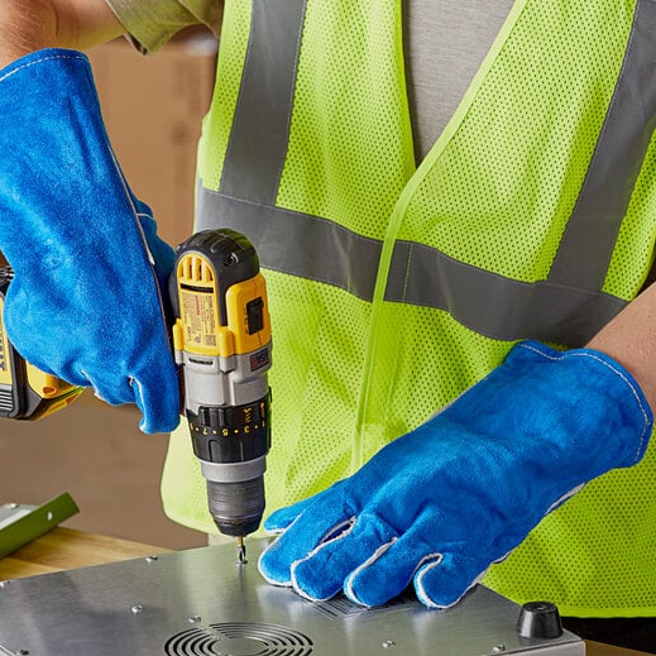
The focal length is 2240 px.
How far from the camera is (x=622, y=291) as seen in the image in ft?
7.40

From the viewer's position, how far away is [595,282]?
88.9 inches

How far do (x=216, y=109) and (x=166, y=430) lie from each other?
45 centimetres

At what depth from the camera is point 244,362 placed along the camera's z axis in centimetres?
195

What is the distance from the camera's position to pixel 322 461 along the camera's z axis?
2.38 metres

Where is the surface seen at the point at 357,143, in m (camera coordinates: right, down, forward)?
(0.03, -0.19, 2.26)

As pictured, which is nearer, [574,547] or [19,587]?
[19,587]

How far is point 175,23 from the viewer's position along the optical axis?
8.02 feet

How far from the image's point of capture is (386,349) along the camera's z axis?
7.58 ft

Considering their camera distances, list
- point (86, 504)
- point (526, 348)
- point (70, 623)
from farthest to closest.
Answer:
point (86, 504) > point (526, 348) > point (70, 623)

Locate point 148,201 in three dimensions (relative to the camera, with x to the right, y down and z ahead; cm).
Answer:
(-55, -39, 688)

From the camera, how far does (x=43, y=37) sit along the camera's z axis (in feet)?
7.47

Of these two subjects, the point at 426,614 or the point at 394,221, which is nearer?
the point at 426,614

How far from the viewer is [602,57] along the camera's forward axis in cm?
211

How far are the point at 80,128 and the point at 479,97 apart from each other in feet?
1.29

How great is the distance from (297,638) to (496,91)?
0.61m

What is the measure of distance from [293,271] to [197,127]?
4322 millimetres

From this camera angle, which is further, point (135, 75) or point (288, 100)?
point (135, 75)

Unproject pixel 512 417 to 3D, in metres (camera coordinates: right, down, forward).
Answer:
(0.17, 0.08, 2.01)

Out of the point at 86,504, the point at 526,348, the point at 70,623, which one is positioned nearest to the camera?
the point at 70,623

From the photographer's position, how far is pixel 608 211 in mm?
2208

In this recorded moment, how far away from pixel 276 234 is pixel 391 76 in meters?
0.27

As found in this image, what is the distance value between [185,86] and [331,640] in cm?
496
